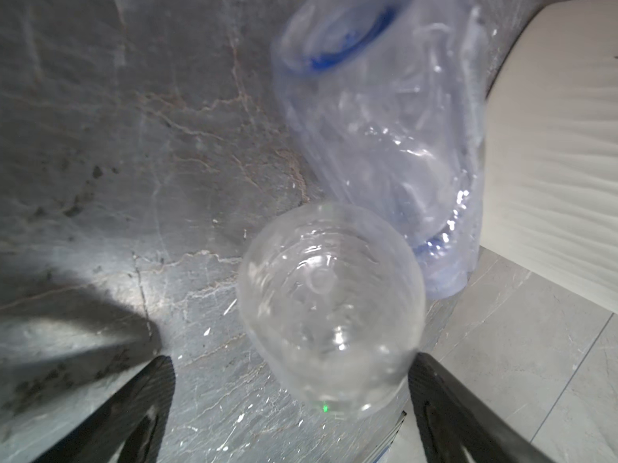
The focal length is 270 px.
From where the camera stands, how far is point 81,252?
2.67 inches

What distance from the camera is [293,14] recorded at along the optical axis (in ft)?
0.269

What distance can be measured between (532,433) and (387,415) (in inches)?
9.99

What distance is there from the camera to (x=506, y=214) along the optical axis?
0.234 m

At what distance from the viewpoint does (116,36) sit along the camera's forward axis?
0.183ft

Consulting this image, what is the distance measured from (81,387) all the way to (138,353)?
0.056ft

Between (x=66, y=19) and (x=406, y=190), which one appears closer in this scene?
(x=66, y=19)

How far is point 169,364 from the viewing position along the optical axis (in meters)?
0.090

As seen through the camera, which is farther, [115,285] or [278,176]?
[278,176]

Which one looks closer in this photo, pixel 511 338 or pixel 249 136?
pixel 249 136

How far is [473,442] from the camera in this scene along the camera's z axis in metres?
0.066

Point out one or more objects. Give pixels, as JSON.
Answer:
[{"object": "blue-tinted bottle", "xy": [377, 119]}]

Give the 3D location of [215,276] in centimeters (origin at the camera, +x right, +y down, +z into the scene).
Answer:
(-3.7, 1.6, 10.2)

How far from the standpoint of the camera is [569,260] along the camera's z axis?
0.218 metres

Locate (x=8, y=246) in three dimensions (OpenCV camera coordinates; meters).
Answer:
(-0.069, 0.003, 0.057)

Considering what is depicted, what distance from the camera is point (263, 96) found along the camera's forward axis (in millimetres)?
86

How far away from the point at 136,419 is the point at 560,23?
33.3 centimetres

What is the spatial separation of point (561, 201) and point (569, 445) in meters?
0.498
